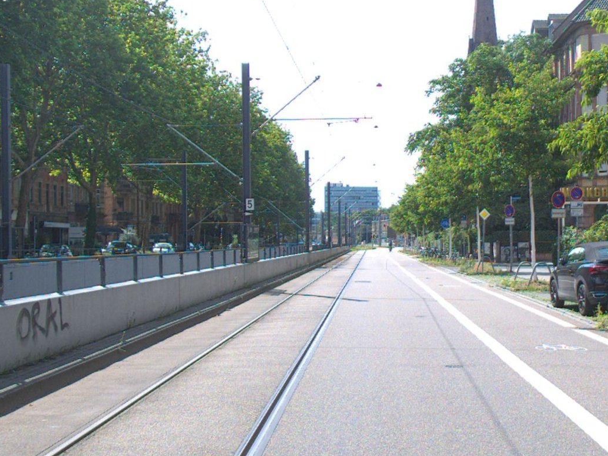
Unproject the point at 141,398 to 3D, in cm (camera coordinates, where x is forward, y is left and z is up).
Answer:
(969, 163, -165)

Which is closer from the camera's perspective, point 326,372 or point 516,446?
point 516,446

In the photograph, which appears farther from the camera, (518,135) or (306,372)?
(518,135)

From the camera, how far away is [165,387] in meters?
10.5

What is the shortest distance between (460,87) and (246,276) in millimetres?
46859

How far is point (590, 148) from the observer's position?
16481 millimetres

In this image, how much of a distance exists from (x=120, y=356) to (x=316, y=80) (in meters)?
19.8

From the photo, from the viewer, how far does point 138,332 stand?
15248 millimetres

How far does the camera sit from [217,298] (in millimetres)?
23939

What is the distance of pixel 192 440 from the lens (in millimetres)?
7451

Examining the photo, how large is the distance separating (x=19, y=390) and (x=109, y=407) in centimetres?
89

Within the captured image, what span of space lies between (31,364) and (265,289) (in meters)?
19.5

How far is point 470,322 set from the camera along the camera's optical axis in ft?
60.5

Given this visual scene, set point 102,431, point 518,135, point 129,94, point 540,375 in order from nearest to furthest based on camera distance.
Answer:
point 102,431 → point 540,375 → point 518,135 → point 129,94

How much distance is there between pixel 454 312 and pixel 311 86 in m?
12.6

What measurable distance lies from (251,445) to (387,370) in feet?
14.7

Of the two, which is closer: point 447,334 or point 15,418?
point 15,418

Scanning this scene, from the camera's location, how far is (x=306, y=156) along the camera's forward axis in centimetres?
6168

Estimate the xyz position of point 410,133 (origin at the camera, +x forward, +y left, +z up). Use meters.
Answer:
(73.18, -8.26, 7.01)

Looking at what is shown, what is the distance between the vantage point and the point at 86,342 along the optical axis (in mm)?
13281

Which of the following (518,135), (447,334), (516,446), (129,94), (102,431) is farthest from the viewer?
(129,94)

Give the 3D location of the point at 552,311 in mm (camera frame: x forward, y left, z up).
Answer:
(21565, -5765, -1844)

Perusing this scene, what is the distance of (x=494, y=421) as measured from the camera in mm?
8151
